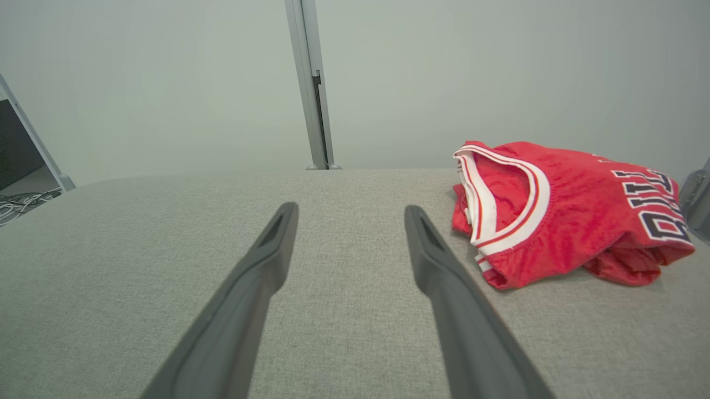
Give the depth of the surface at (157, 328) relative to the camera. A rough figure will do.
9 in
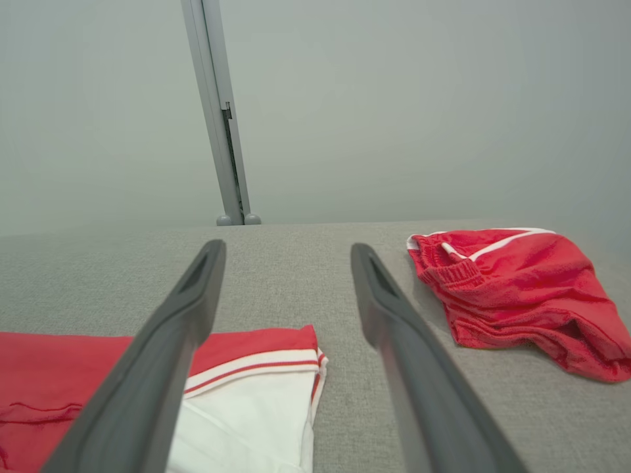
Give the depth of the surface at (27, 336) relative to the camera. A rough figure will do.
11 in
